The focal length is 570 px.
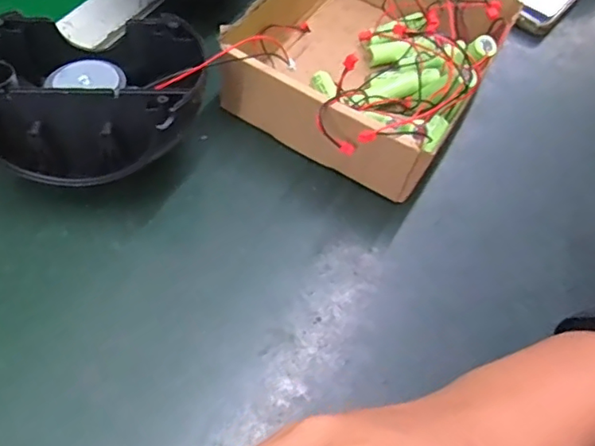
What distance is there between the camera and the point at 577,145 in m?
0.385

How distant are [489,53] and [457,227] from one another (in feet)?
0.363

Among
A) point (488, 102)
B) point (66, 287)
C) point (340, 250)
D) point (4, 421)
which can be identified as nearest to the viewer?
point (4, 421)

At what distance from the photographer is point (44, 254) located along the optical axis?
29.5cm

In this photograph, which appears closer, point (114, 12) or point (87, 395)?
point (87, 395)

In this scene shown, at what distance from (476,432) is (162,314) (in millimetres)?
154

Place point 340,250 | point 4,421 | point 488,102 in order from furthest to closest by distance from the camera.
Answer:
point 488,102 → point 340,250 → point 4,421

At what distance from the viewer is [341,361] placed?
0.291 meters

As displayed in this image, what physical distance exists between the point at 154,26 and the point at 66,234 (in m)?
0.127

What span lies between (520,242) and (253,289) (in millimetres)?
160

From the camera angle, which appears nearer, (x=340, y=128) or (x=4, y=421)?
(x=4, y=421)

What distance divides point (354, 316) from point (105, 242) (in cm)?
13.9

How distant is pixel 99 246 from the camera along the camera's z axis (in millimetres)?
302

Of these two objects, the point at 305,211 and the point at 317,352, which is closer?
the point at 317,352

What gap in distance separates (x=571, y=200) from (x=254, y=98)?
0.667ft

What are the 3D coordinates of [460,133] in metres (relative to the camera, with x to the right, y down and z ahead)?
(0.106, -0.059, 0.379)

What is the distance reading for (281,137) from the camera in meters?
0.354

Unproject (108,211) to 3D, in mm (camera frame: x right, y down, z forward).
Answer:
(-107, -7, 315)

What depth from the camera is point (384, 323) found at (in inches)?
12.01

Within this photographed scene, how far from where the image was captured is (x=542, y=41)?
44.4cm

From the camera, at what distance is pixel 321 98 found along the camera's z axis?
30.5 cm

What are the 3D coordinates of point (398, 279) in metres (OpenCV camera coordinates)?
(0.055, 0.030, 0.319)

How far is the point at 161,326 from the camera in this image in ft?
0.933
